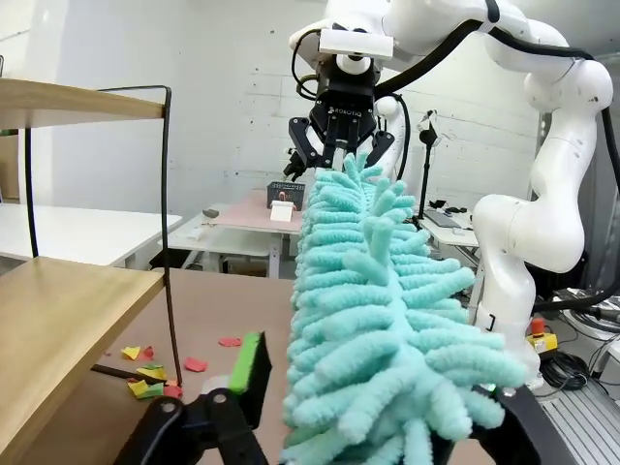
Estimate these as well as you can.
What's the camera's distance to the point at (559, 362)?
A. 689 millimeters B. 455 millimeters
A.
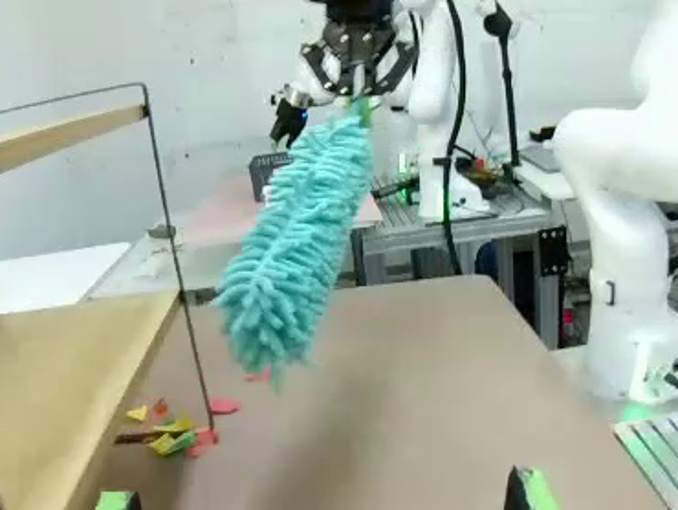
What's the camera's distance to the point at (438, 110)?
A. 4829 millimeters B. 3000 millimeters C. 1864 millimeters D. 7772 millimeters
C.
